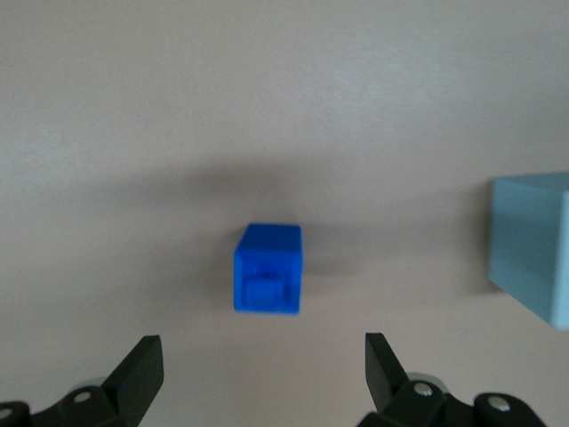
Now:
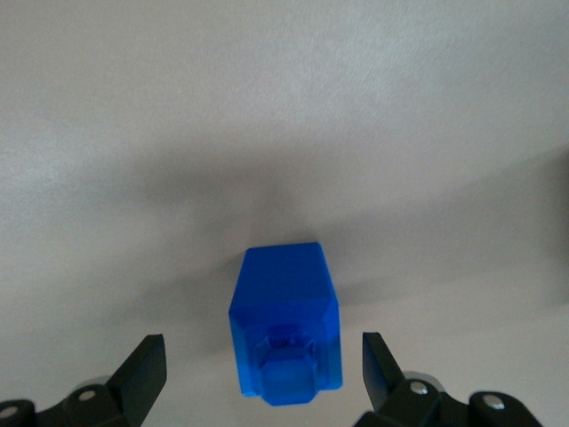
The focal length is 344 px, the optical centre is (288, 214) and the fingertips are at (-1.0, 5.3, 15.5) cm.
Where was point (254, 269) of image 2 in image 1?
[253, 234]
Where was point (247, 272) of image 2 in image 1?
[248, 234]
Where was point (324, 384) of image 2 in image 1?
[287, 308]
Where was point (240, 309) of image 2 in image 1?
[242, 251]
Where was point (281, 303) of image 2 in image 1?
[267, 253]
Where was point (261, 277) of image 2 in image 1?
[256, 239]
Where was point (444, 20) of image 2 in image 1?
[401, 89]
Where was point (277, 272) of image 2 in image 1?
[267, 238]
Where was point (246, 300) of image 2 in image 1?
[246, 247]
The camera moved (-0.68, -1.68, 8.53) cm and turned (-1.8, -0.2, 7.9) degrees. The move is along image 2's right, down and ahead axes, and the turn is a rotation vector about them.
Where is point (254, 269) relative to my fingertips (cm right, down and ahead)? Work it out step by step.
Same point in image 1: (253, 234)
Lens distortion: small
Corrected for the turn = (253, 234) rotated by (1.8, 0.2, -7.9) degrees = (257, 228)
Disparity in y = 228 − 269 = -41 px
Pixels from centre = 228 − 214 = 14 px
Depth = (focal length × move down − pixels from centre × move ahead) / disparity = (344 × (-1.68) − 14 × 8.53) / (-41) = (-577.92 − 119.42) / (-41) = -697.34 / (-41) = 17.0 cm
Right of the camera = (x − centre x) × depth / focal length = (254 − 288) × 17.0 / 344 = -1.7 cm
Down from the camera = (y − centre y) × depth / focal length = (269 − 214) × 17.0 / 344 = 2.7 cm
Offset = (right, down, depth) − fingertips = (-1.7, 2.7, 17.0) − (-1.0, 5.3, 15.5) = (-0.7, -2.6, 1.5) cm
Would the fingertips close on that exact spot? no
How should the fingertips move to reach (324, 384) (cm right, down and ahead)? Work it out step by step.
Same point in image 1: (287, 308)
Lens distortion: small
Corrected for the turn = (287, 308) rotated by (1.8, 0.2, -7.9) degrees = (300, 296)
Disparity in y = 296 − 384 = -88 px
Pixels from centre = 296 − 214 = 82 px
Depth = (focal length × move down − pixels from centre × move ahead) / disparity = (344 × (-1.68) − 82 × 8.53) / (-88) = (-577.92 − 699.46) / (-88) = -1277.38 / (-88) = 14.5 cm
Right of the camera = (x − centre x) × depth / focal length = (324 − 288) × 14.5 / 344 = 1.5 cm
Down from the camera = (y − centre y) × depth / focal length = (384 − 214) × 14.5 / 344 = 7.2 cm
Offset = (right, down, depth) − fingertips = (1.5, 7.2, 14.5) − (-1.0, 5.3, 15.5) = (2.5, 1.9, -1.0) cm
Would the fingertips close on that exact spot? no
